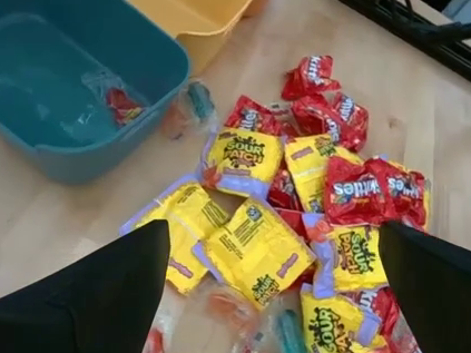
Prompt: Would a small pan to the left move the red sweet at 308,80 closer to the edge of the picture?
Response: Yes

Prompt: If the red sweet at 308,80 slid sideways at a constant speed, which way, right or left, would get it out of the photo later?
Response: Left

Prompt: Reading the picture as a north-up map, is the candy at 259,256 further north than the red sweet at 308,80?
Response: No

